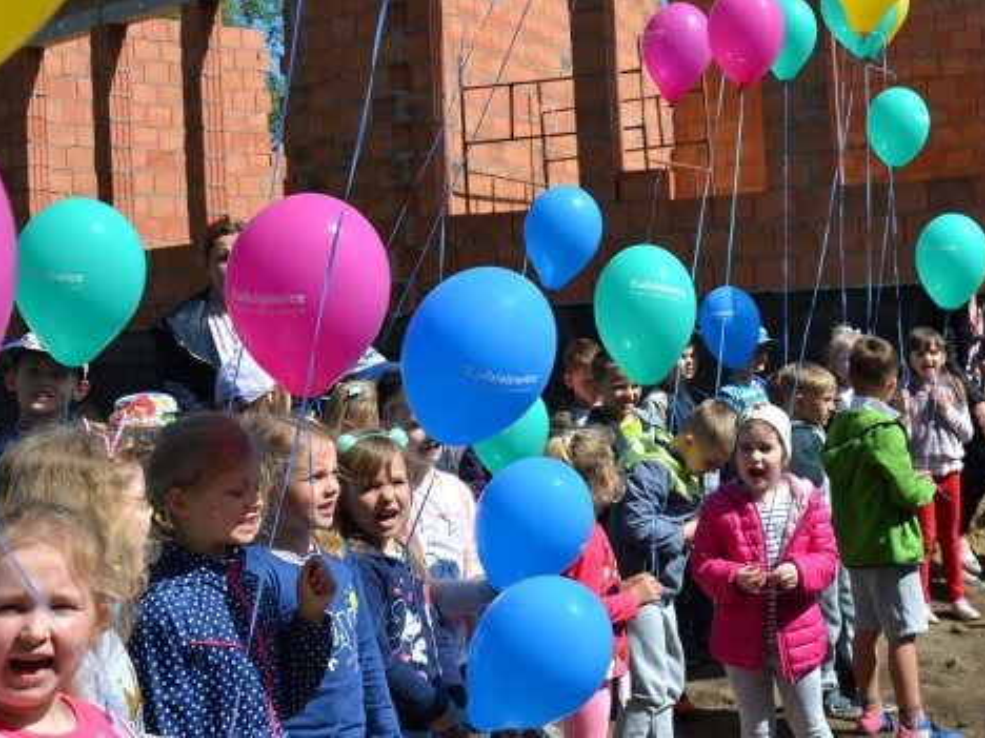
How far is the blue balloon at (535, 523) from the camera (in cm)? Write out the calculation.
Edges: (536, 456), (536, 577)
Real size: about 29.5 cm
Size in the image = 577 - 456 = 121 px
Focal length: about 1470 px
Depth = focal length * real size / size in the image = 1470 * 29.5 / 121 = 358.4 cm
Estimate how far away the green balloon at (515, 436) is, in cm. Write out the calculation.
Edges: (478, 461), (547, 409)
Real size: about 27.5 cm
Size in the image = sqrt((547 - 478)^2 + (461 - 409)^2) = 86 px
Depth = focal length * real size / size in the image = 1470 * 27.5 / 86 = 470.1 cm
